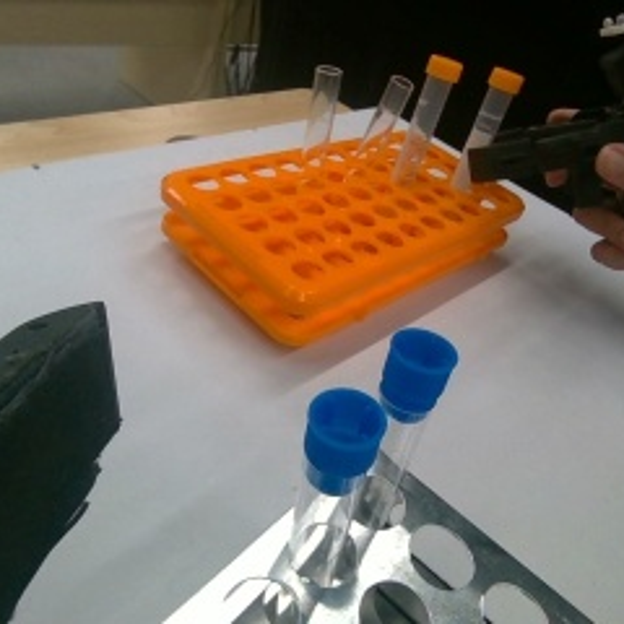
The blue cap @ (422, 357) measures 15mm across.
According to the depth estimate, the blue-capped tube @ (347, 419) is 118mm from the camera.
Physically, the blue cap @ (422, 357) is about 22mm in length.
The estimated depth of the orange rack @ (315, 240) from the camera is 316mm.
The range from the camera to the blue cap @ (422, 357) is 135mm.
